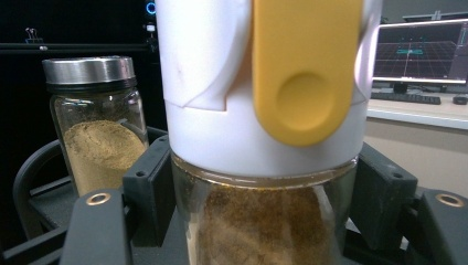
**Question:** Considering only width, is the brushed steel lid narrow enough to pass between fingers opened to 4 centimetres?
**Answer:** Yes

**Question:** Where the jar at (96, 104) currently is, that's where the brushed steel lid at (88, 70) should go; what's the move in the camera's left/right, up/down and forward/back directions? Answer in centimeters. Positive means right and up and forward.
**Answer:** (+0.1, -1.9, +0.7)

